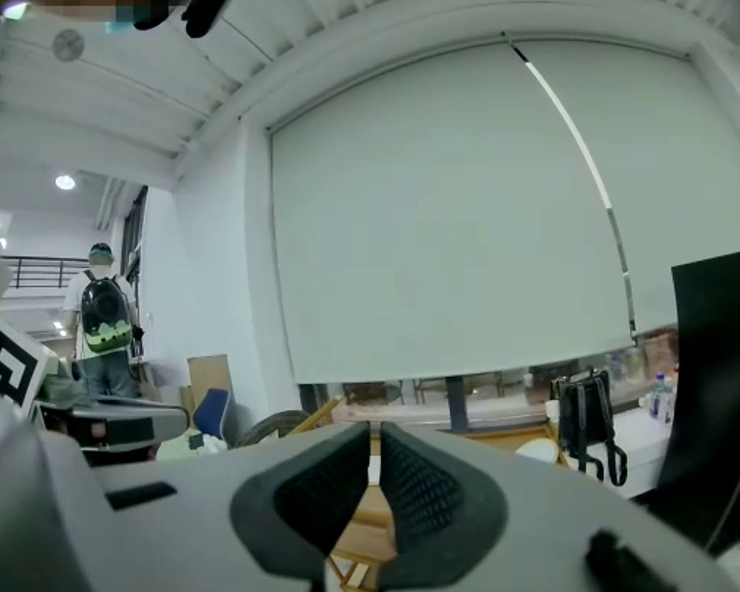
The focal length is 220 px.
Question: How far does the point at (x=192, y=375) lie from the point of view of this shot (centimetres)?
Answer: 141

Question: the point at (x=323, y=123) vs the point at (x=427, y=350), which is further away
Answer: point at (x=323, y=123)

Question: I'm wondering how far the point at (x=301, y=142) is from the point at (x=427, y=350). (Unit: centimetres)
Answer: 152

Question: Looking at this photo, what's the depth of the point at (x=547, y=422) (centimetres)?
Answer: 71

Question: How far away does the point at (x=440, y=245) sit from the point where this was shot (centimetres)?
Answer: 95

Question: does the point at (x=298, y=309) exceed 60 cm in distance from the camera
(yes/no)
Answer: Yes

